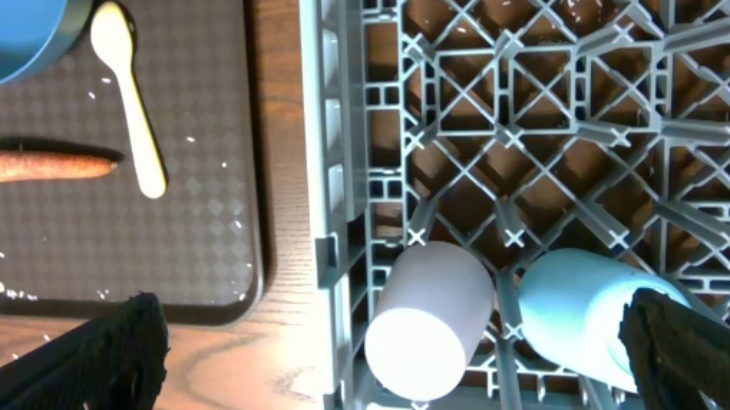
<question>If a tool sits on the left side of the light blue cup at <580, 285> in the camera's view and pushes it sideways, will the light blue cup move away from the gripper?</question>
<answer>Yes</answer>
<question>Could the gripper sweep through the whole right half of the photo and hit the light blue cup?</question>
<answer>Yes</answer>
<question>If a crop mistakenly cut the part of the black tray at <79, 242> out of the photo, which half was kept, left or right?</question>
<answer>Right</answer>
